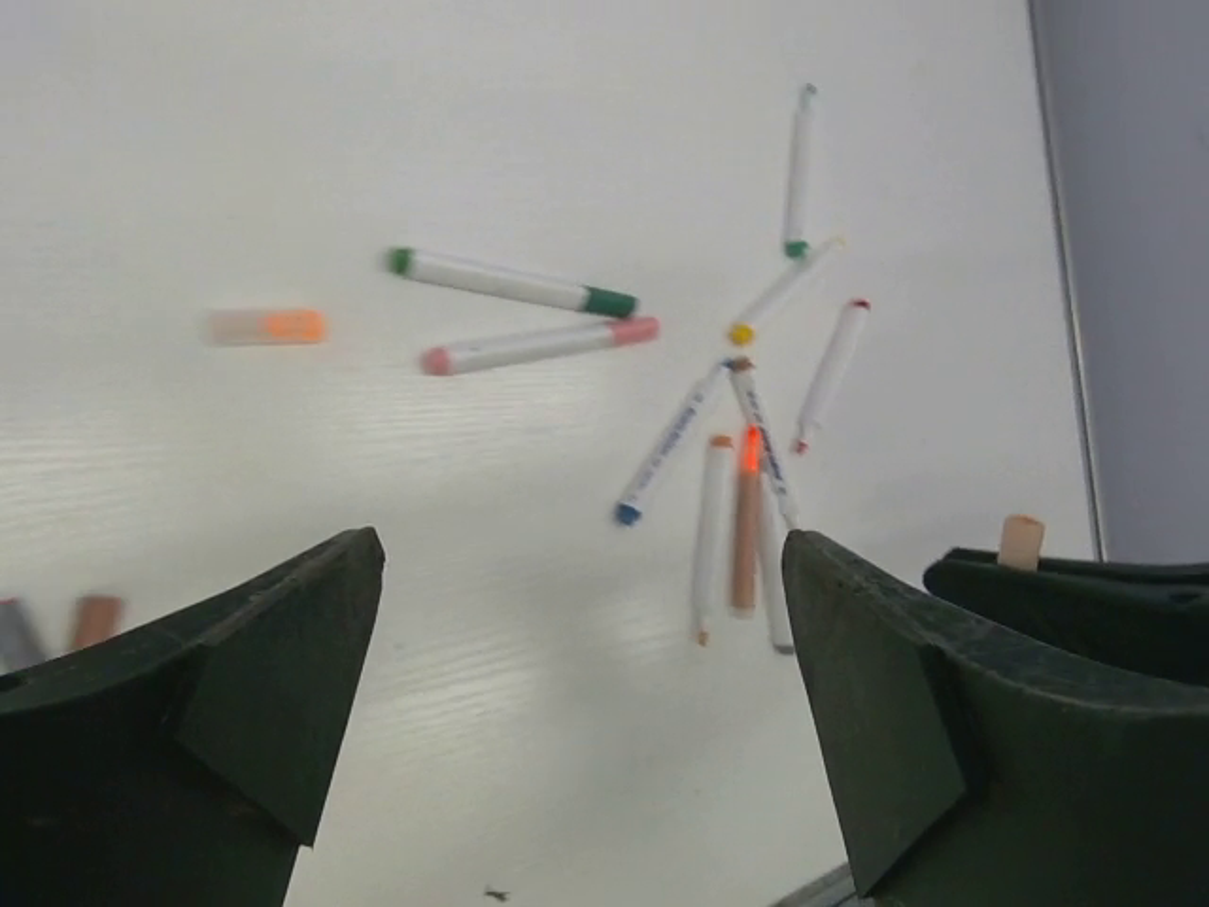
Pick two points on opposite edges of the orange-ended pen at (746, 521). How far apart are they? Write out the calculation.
Real size ≈ 10.6 cm
Edge pixels: (743, 614), (751, 426)
Size in the image = √((751 - 743)² + (614 - 426)²) = 188 px
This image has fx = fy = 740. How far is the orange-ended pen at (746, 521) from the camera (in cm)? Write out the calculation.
Depth = focal length × real size / size in the image = 740 × 10.6 / 188 = 41.7 cm
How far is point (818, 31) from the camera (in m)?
0.463
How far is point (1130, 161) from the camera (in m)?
0.591
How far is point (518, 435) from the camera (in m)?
0.351
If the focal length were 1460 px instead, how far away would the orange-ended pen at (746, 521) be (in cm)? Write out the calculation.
Depth = focal length × real size / size in the image = 1460 × 10.6 / 188 = 82.3 cm
